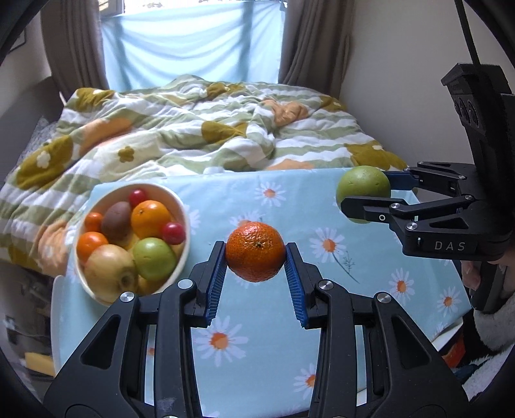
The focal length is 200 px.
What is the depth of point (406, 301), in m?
0.219
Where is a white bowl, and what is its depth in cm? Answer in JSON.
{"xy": [185, 222], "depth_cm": 25.0}
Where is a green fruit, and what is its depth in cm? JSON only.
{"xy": [362, 190], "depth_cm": 14.8}
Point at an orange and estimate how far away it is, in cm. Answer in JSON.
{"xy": [255, 251], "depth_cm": 10.1}
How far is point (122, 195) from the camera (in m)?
0.277
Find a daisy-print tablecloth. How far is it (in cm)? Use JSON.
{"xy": [370, 289], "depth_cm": 23.7}
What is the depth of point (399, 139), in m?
0.770
